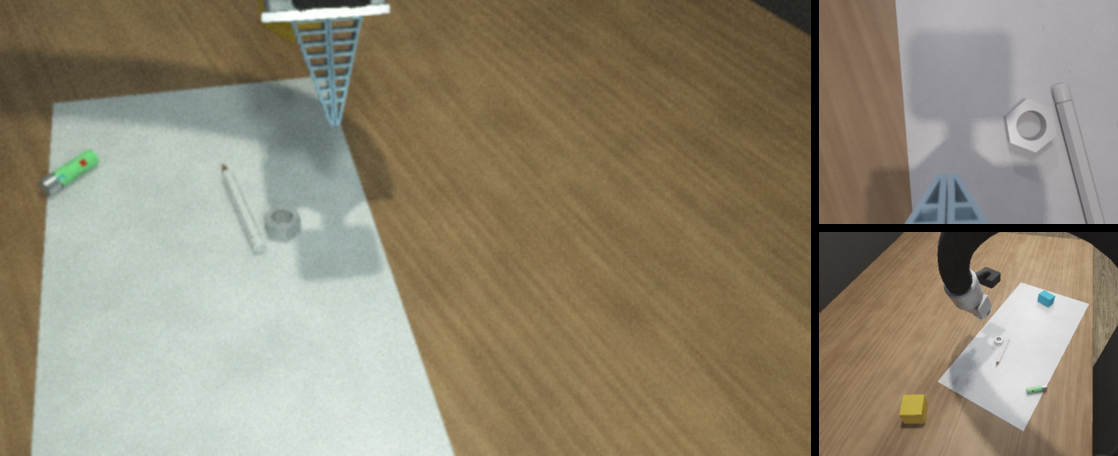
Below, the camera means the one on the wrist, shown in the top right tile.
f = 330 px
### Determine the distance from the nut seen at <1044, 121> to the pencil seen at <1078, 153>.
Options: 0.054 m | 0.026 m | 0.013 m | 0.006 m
0.026 m

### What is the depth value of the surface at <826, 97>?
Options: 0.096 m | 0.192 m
0.192 m

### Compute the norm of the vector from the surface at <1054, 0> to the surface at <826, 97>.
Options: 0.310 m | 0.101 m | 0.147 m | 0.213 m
0.147 m

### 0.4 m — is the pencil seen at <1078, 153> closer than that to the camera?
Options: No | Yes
Yes

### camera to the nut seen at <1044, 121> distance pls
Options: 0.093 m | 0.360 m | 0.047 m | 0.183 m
0.183 m

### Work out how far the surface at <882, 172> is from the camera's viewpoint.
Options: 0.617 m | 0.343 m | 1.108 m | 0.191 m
0.191 m

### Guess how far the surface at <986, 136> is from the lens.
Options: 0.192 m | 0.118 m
0.192 m

